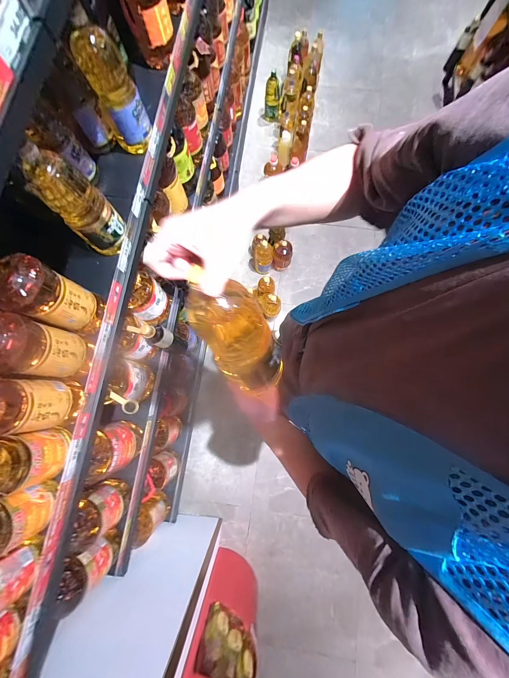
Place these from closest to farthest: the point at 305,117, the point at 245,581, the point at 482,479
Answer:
the point at 482,479 < the point at 245,581 < the point at 305,117

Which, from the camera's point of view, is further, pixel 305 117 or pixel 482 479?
pixel 305 117

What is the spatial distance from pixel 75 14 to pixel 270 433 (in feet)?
3.08

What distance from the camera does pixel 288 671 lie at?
3.971 ft

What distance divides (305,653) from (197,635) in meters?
0.67

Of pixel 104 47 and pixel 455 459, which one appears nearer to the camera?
pixel 455 459

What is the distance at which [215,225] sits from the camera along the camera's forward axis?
30.3cm

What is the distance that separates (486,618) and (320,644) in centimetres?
174.1

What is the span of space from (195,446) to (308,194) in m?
1.44

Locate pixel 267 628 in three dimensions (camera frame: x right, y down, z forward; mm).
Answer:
(64, 1382, 1232)

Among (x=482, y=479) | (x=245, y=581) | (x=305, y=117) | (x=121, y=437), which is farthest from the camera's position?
(x=305, y=117)

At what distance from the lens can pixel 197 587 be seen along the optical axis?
1.13 metres

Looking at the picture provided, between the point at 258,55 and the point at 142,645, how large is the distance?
10.715ft

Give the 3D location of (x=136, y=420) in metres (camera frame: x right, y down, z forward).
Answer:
(-0.435, 0.303, 0.957)

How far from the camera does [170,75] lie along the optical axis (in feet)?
2.76

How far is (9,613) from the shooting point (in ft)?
1.66

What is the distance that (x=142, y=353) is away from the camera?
3.004 ft

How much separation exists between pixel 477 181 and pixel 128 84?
0.86 m

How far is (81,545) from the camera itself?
735 mm

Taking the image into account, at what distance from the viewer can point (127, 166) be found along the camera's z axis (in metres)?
0.80

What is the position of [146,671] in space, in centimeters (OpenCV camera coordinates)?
(-33.5, 103.5, 80.4)

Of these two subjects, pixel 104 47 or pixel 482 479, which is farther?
pixel 104 47

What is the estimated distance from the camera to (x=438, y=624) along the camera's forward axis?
0.18 m
